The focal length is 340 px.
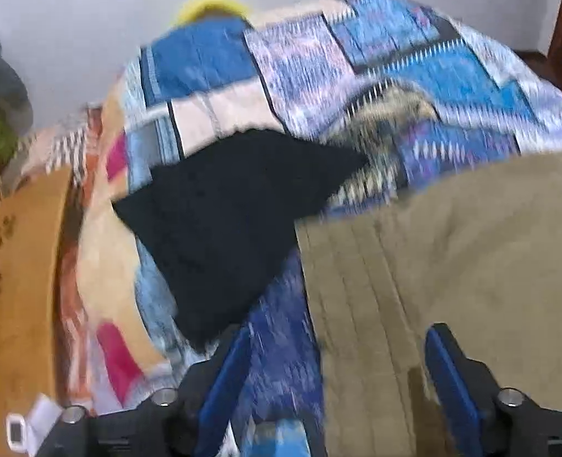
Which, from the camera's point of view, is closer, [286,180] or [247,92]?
[286,180]

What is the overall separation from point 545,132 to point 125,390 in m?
0.629

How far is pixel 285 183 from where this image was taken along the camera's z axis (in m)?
0.396

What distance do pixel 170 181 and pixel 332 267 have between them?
292 millimetres

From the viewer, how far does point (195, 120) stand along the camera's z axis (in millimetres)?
508

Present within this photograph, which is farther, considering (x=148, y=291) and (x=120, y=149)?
(x=120, y=149)

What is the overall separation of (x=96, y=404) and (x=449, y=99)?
538mm

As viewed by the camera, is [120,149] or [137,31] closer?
[120,149]

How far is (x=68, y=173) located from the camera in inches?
21.62

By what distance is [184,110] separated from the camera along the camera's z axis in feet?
1.691

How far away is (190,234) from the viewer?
37.0 cm

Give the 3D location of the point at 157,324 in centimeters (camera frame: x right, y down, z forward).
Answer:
(-11.8, 8.7, 29.4)

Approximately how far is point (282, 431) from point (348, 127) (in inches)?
14.16

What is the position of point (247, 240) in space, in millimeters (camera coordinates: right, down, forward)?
(-34, 13, 350)

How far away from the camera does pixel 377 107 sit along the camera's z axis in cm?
39.9

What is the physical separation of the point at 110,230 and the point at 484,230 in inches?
15.98

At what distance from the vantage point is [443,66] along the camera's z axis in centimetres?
51.0

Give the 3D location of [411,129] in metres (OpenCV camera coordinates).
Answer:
(0.127, -0.101, 0.310)

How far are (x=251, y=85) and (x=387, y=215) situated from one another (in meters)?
0.418

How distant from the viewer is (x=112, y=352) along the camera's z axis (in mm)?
286

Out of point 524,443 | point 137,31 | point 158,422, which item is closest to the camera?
point 524,443

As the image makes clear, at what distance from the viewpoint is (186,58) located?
0.554m

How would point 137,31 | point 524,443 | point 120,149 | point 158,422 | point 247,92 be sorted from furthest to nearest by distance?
point 137,31, point 247,92, point 120,149, point 158,422, point 524,443
